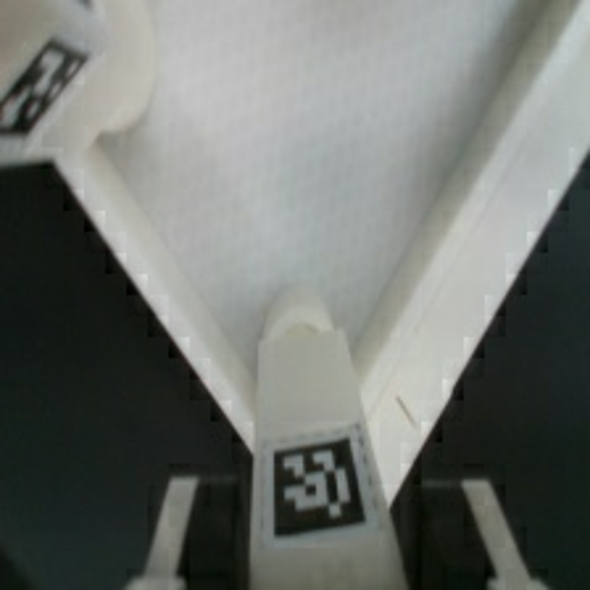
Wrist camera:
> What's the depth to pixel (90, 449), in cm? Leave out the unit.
18.7
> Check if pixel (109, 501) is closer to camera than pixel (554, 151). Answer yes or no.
no
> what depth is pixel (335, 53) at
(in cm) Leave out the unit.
17.2
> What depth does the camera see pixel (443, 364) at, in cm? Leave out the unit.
16.4
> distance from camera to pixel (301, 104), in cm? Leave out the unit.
17.4
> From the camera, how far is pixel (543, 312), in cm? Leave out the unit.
19.5
